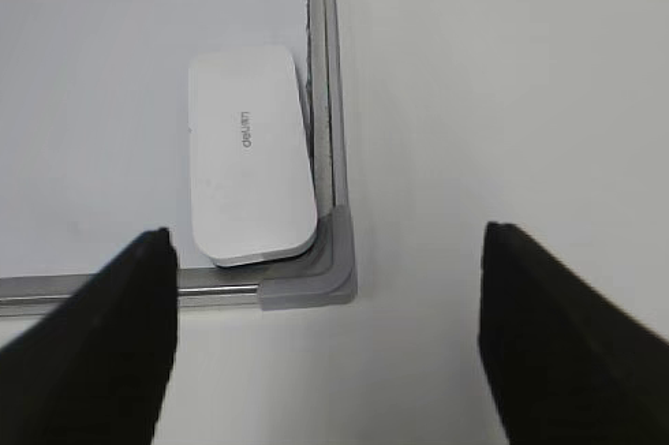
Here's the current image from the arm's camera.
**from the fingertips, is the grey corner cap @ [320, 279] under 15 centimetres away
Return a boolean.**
False

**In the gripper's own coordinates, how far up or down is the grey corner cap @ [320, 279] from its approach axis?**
12.9 centimetres down

